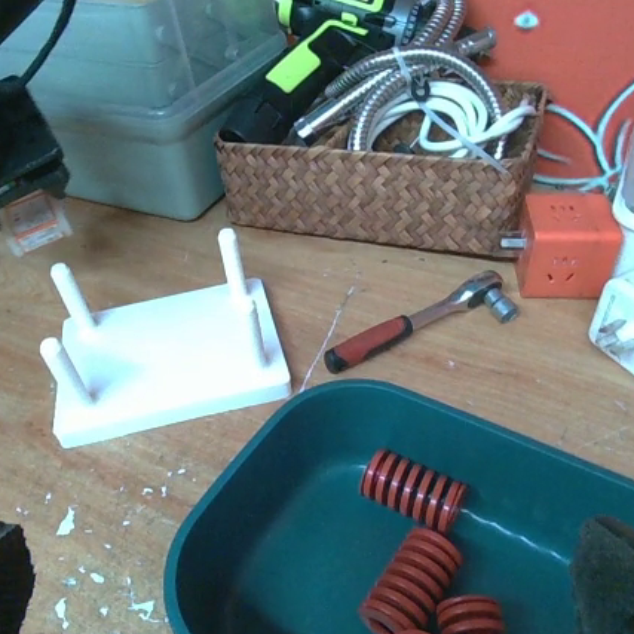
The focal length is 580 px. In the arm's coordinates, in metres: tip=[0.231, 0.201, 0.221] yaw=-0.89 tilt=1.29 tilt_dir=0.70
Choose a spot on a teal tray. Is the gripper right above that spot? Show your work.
Teal tray: at (278, 557)
Spot straight below the gripper: below the picture
Error right in the picture ≈ -0.029 m
Error up in the picture ≈ 0.102 m
Picture right, in the arm's axes = (cos(yaw), sin(yaw)) = (cos(-0.89), sin(-0.89)) = (0.629, -0.777)
Picture up, in the arm's axes = (-sin(yaw), cos(yaw)) = (0.777, 0.629)
Move = error right · picture right + error up · picture up = -0.029 · (0.629, -0.777) + 0.102 · (0.777, 0.629) = (0.061, 0.087) m
New position = tip + move = (0.231, 0.201) + (0.061, 0.087) = (0.292, 0.288) m
Distance to move = √(0.061² + 0.087²) = 0.106 m
Lined up (within 0.02 m)? 0.106 ≥ 0.02, so no
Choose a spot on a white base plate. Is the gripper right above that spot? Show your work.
White base plate: at (162, 361)
Spot straight below the gripper: below the picture
Error right in the picture ≈ -0.115 m
Error up in the picture ≈ 0.245 m
Picture right, in the arm's axes = (cos(yaw), sin(yaw)) = (cos(-0.89), sin(-0.89)) = (0.629, -0.777)
Picture up, in the arm's axes = (-sin(yaw), cos(yaw)) = (0.777, 0.629)
Move = error right · picture right + error up · picture up = -0.115 · (0.629, -0.777) + 0.245 · (0.777, 0.629) = (0.118, 0.243) m
New position = tip + move = (0.231, 0.201) + (0.118, 0.243) = (0.349, 0.444) m
Distance to move = √(0.118² + 0.243²) = 0.270 m
Lined up (within 0.02 m)? 0.270 ≥ 0.02, so no
